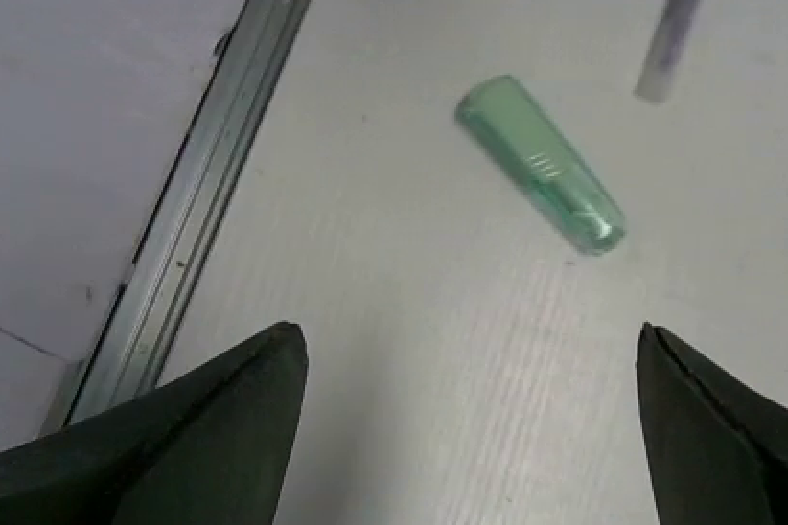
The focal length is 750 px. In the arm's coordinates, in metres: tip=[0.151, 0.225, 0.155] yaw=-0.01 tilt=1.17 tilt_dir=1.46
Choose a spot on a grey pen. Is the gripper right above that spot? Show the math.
Grey pen: pixel (673, 29)
Where the gripper would land: (387, 404)
Gap right in the image ≈ 0.129 m
Gap up in the image ≈ 0.184 m
Image right, in the arm's axes = (cos(yaw), sin(yaw)) = (cos(-0.01), sin(-0.01)) = (1.000, -0.010)
Image up, in the arm's axes = (-sin(yaw), cos(yaw)) = (0.010, 1.000)
Move = gap right * image right + gap up * image up = 0.129 * (1.000, -0.010) + 0.184 * (0.010, 1.000) = (0.131, 0.183) m
New position = tip + move = (0.151, 0.225) + (0.131, 0.183) = (0.282, 0.408) m
Length of the move = sqrt(0.131^2 + 0.183^2) = 0.225 m
Lined up (within 0.02 m)? 0.225 >= 0.02, so no
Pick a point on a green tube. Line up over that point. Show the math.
Green tube: pixel (497, 110)
Where the gripper would land: (387, 404)
Gap right in the image ≈ 0.039 m
Gap up in the image ≈ 0.124 m
Image right, in the arm's axes = (cos(yaw), sin(yaw)) = (cos(-0.01), sin(-0.01)) = (1.000, -0.010)
Image up, in the arm's axes = (-sin(yaw), cos(yaw)) = (0.010, 1.000)
Move = gap right * image right + gap up * image up = 0.039 * (1.000, -0.010) + 0.124 * (0.010, 1.000) = (0.040, 0.124) m
New position = tip + move = (0.151, 0.225) + (0.040, 0.124) = (0.191, 0.349) m
Length of the move = sqrt(0.040^2 + 0.124^2) = 0.130 m
Lined up before moving (within 0.02 m)? 0.130 >= 0.02, so no
